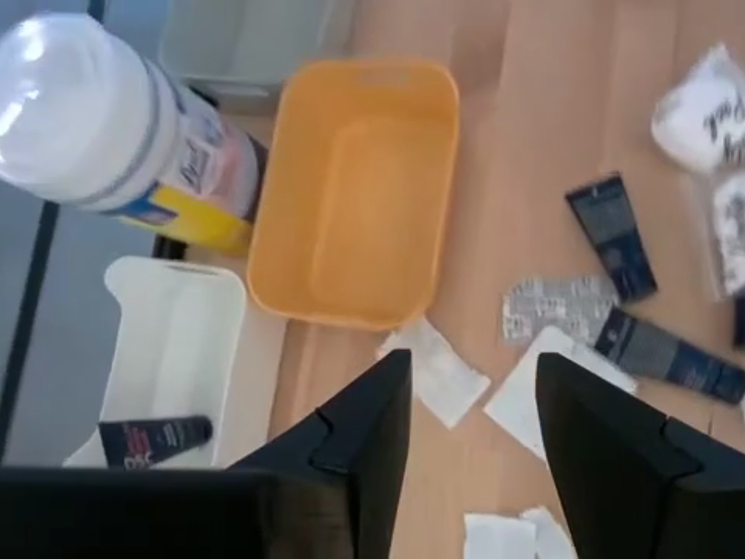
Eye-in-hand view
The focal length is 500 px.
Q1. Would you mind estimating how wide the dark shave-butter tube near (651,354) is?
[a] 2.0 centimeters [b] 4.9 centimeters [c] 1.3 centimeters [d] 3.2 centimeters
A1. [d]

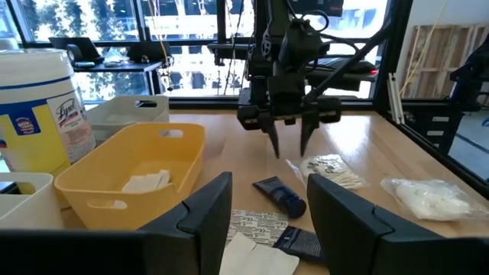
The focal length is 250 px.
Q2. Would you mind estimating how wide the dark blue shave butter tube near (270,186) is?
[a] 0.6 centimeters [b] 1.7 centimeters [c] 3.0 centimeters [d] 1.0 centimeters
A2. [c]

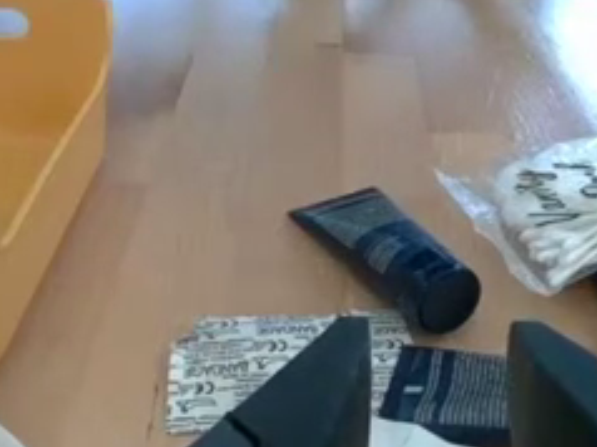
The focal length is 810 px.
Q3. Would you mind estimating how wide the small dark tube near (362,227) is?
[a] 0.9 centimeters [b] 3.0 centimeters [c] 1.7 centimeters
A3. [b]

